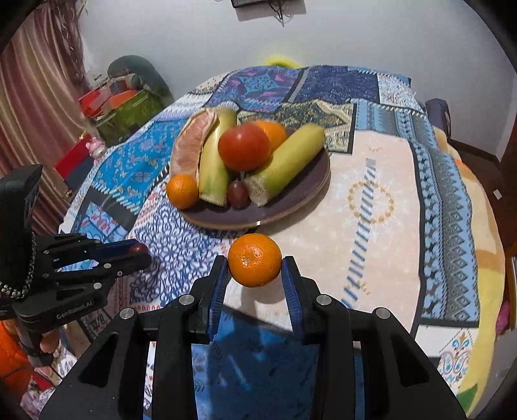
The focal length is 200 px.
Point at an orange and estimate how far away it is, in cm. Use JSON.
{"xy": [254, 256], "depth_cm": 11.3}
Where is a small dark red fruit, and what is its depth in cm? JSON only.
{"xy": [237, 196], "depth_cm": 19.8}
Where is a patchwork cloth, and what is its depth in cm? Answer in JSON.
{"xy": [395, 169], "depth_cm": 19.4}
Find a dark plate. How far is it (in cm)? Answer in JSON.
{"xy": [205, 215], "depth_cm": 20.6}
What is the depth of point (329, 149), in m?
0.245
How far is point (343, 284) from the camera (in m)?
0.142
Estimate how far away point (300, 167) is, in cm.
19.9
